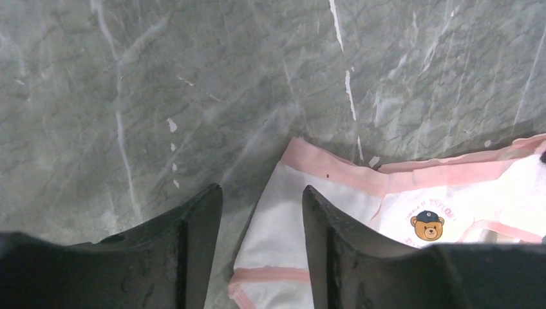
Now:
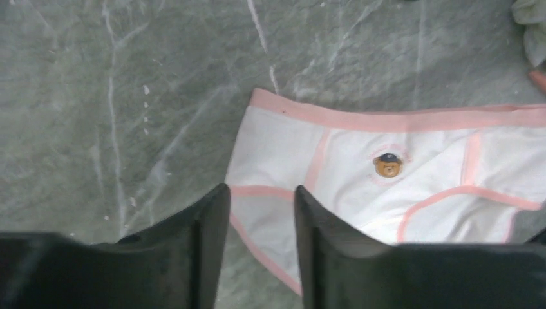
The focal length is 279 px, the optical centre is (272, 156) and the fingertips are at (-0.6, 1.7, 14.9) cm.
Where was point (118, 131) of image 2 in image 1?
[138, 188]
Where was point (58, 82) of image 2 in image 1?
[39, 129]
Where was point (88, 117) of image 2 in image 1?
[93, 174]
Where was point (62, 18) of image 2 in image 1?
[26, 24]
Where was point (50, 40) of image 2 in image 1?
[13, 62]
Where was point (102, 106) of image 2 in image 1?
[110, 156]
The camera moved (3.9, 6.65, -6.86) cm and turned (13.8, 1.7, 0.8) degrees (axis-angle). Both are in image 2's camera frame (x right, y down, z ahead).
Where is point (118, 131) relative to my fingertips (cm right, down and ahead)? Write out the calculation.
Same point in image 1: (138, 188)
Lens distortion: small
Corrected for the turn = (138, 188) rotated by (-13.8, -1.7, -0.8) degrees = (120, 263)
Shift in y = 263 − 131 = 132 px
Pixels from centre = 263 − 156 = 107 px
Depth = (focal length × move down − pixels from centre × move ahead) ÷ shift = (279 × 6.65 − 107 × (-6.86)) ÷ 132 = (1855.35 − (-734.02)) ÷ 132 = 2589.37 ÷ 132 = 19.6 cm
Right of the camera = (x − centre x) × depth ÷ focal length = (118 − 272) × 19.6 ÷ 279 = -10.8 cm
Down from the camera = (y − centre y) × depth ÷ focal length = (131 − 156) × 19.6 ÷ 279 = -1.8 cm
Offset = (right, down, depth) − fingertips = (-10.8, -1.8, 19.6) − (-0.6, 1.7, 14.9) = (-10.2, -3.5, 4.7) cm
Would closing now pinch that exact spot? no
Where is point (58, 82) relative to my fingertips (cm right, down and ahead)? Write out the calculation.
Same point in image 1: (39, 129)
Lens distortion: small
Corrected for the turn = (39, 129) rotated by (-13.8, -1.7, -0.8) degrees = (23, 200)
Shift in y = 200 − 82 = 118 px
Pixels from centre = 200 − 156 = 44 px
Depth = (focal length × move down − pixels from centre × move ahead) ÷ shift = (279 × 6.65 − 44 × (-6.86)) ÷ 118 = (1855.35 − (-301.84)) ÷ 118 = 2157.19 ÷ 118 = 18.3 cm
Right of the camera ≈ -14.3 cm
Down from the camera ≈ -4.9 cm
Offset = (right, down, depth) − fingertips = (-14.3, -4.9, 18.3) − (-0.6, 1.7, 14.9) = (-13.7, -6.6, 3.4) cm
Would closing now pinch that exact spot? no
